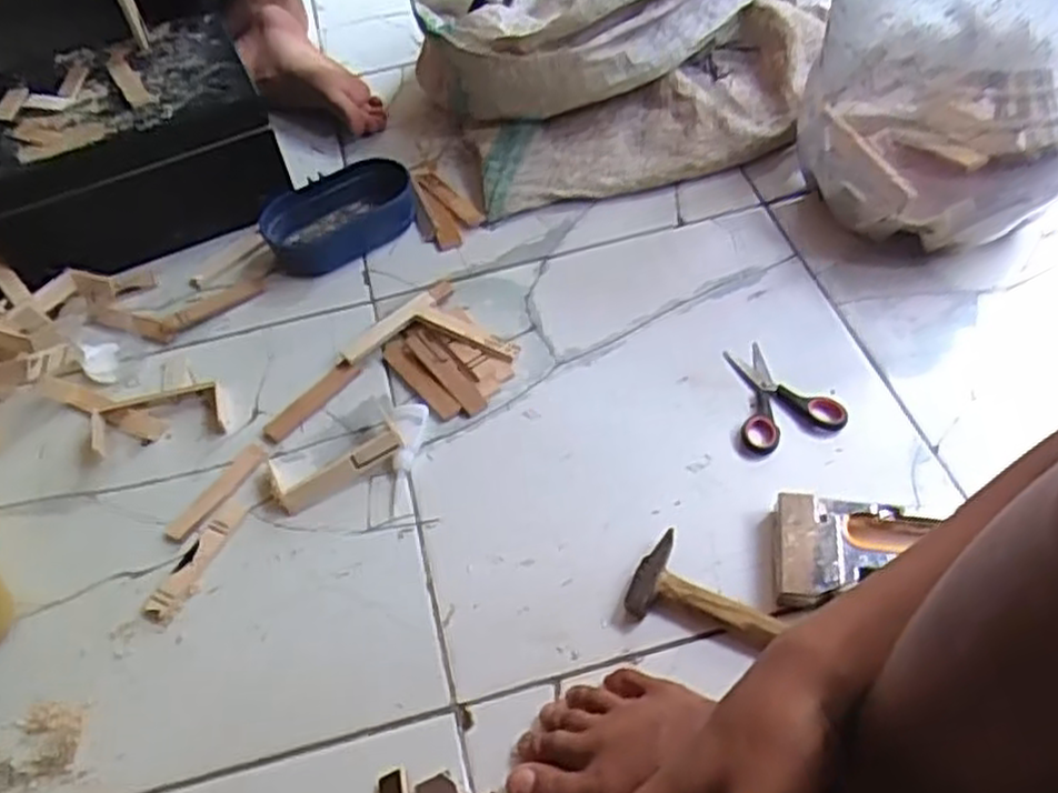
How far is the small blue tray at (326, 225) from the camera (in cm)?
85.4
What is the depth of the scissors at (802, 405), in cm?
70.3
